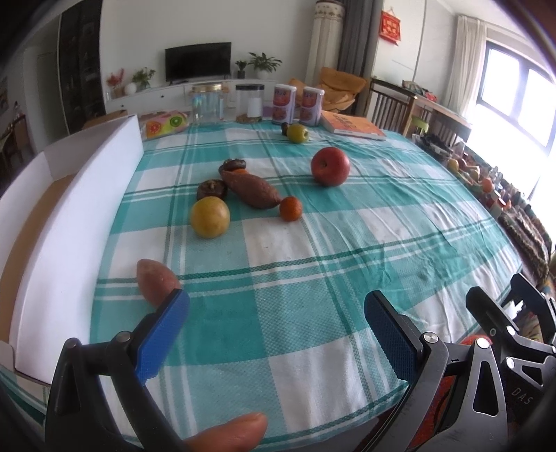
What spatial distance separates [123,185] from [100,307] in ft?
0.718

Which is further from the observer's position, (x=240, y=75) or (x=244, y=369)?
(x=240, y=75)

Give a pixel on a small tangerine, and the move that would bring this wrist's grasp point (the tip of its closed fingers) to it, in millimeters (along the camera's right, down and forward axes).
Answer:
(290,208), offset (20, -62, 143)

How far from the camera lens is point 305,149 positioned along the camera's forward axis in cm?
46.4

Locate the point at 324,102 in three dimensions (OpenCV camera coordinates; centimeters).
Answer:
(43.6, -114.4, 164.5)

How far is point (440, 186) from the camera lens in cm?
44.0

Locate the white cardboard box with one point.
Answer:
(80,208)

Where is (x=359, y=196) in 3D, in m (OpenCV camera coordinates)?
(0.148, -0.059, 0.352)

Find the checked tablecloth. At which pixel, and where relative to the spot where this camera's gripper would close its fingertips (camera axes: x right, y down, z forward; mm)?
[312, 251], offset (45, -10, 123)

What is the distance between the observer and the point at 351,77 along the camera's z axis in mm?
1824

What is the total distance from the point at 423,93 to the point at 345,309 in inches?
105.23

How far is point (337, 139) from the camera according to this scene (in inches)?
21.10

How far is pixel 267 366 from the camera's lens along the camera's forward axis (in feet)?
0.517

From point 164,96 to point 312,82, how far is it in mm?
1919

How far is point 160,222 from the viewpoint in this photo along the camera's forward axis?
0.867 ft

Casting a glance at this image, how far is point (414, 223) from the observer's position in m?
0.316

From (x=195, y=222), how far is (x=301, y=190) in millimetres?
181

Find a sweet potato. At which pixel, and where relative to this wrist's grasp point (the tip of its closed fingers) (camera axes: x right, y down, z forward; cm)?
[154,281], offset (-10.8, 1.2, 3.7)

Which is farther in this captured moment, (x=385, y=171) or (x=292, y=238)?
(x=385, y=171)

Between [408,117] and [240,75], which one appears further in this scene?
[240,75]

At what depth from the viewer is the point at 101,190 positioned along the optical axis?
217mm
